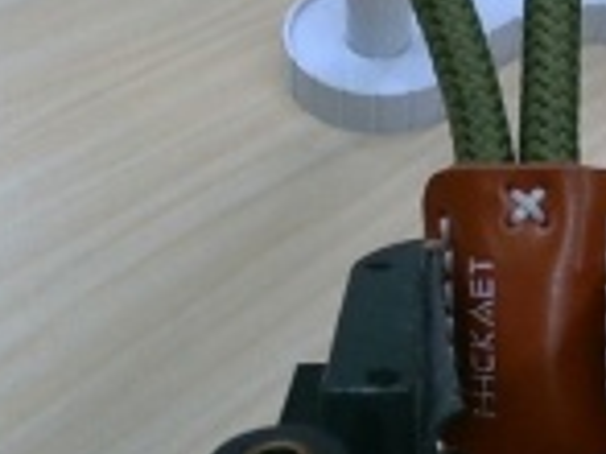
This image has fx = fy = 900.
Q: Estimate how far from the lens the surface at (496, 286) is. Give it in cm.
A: ~9.0cm
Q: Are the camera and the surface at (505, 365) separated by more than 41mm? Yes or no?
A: yes
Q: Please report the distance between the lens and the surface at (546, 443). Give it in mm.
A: ~87mm
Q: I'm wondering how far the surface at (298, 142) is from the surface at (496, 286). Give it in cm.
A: ~18.2cm
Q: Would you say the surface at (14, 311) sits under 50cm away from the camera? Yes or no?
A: yes
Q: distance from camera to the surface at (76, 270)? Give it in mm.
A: ~243mm
